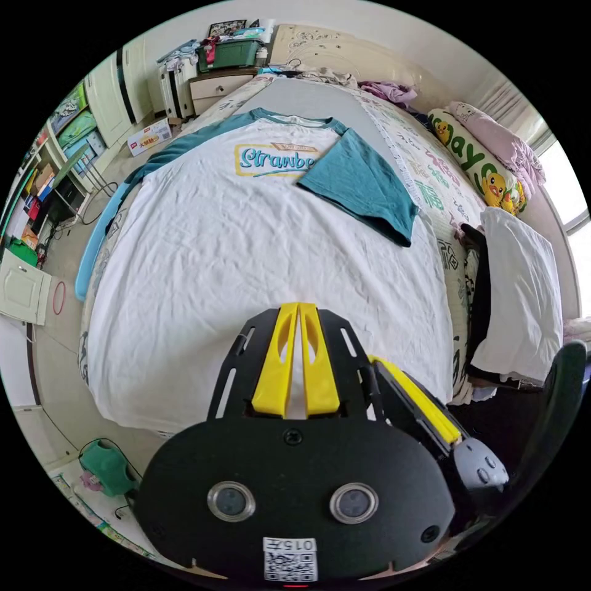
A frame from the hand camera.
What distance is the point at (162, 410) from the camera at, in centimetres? About 14.1 cm.
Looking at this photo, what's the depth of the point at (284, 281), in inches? 7.7 in or so.
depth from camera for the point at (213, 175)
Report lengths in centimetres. 21.5 cm from the camera.
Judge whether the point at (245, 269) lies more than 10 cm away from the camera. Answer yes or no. Yes.
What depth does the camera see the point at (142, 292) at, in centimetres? 16.3 cm from the camera.
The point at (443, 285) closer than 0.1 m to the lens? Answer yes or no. No.
